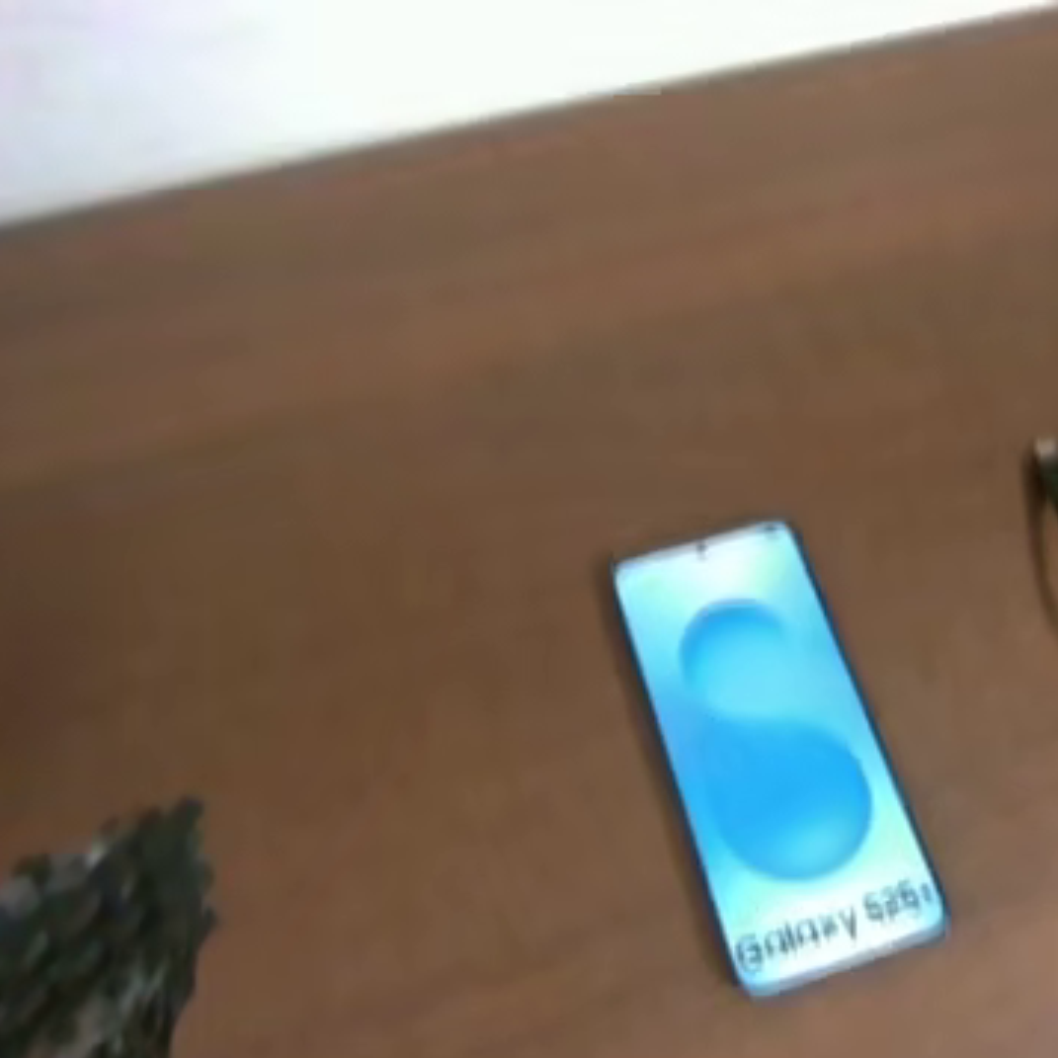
How much jaw opening does the phone require? (Unit: centimeters)
Answer:
7.3 cm
Looking at this picture, how long is the phone? (Unit: centimeters)
Answer:
15.8 cm
Let me know the depth of the phone. (Unit: centimeters)
Answer:
32.2 cm
